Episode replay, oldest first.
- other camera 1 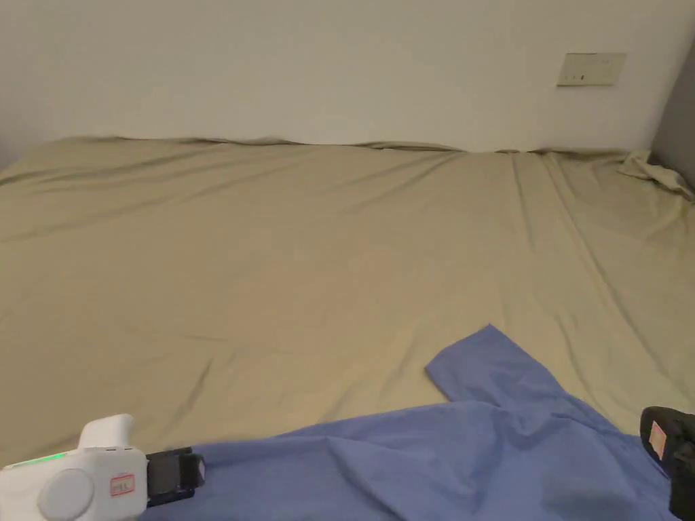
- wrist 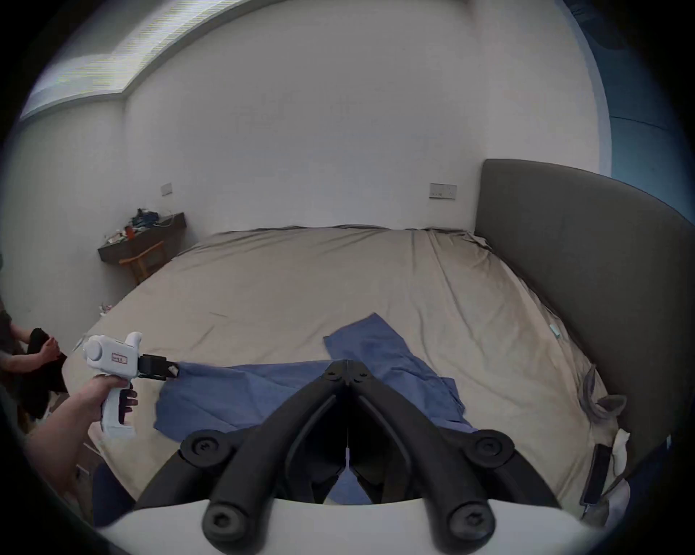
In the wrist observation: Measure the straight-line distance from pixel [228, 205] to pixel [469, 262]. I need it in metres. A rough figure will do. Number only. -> 1.6
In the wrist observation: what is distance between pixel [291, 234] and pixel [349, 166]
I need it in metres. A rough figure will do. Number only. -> 0.5
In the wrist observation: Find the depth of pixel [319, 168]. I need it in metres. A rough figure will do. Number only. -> 1.1
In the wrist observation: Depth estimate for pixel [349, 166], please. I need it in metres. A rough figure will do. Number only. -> 1.1
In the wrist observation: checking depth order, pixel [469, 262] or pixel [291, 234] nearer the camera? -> pixel [469, 262]
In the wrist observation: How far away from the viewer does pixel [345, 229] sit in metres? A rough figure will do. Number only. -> 1.3
